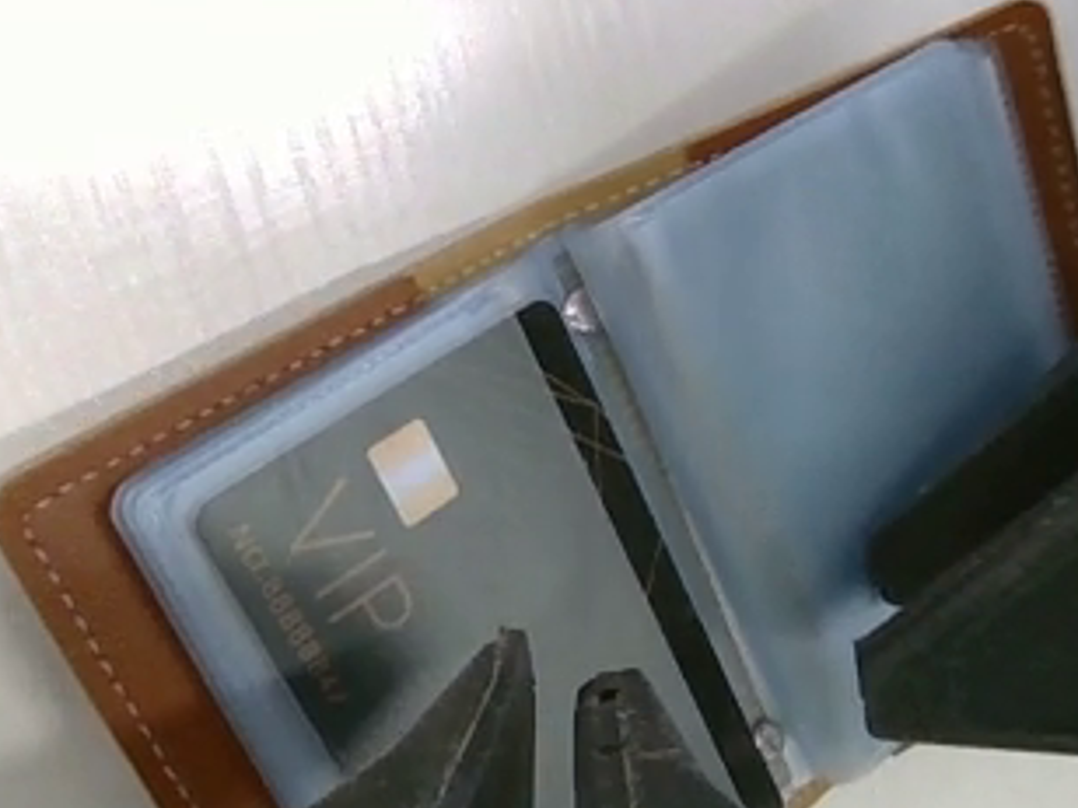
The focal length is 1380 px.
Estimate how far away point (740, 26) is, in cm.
19.4
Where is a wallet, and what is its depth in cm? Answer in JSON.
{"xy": [624, 424], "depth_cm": 18.1}
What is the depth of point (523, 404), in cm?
17.3
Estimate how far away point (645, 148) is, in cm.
18.9
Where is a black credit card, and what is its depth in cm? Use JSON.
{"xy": [470, 508], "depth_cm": 17.1}
